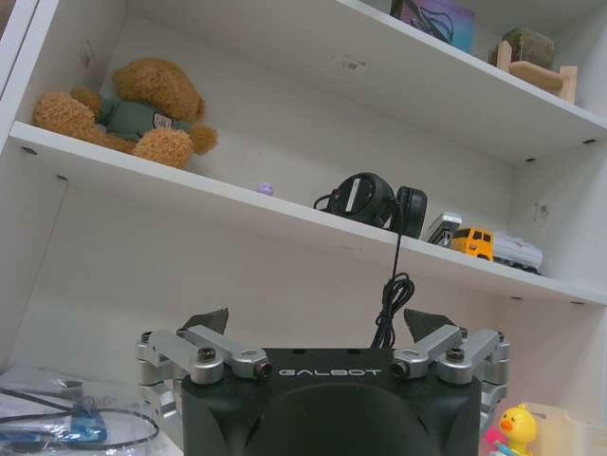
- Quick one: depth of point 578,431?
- 0.578 meters
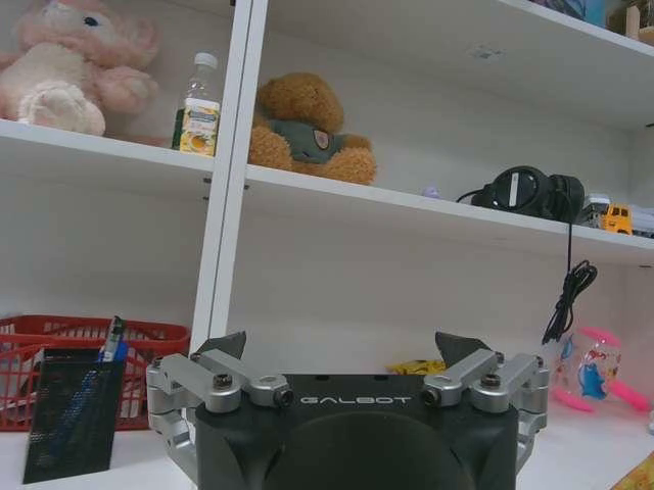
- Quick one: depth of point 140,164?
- 0.471 meters
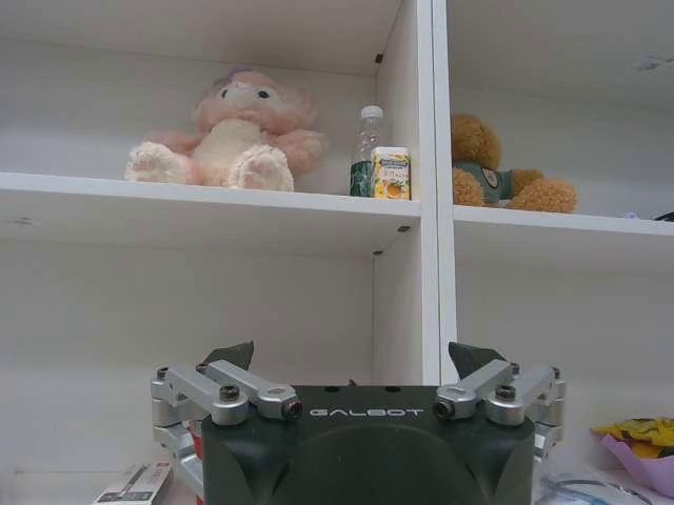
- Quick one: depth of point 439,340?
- 0.428 meters
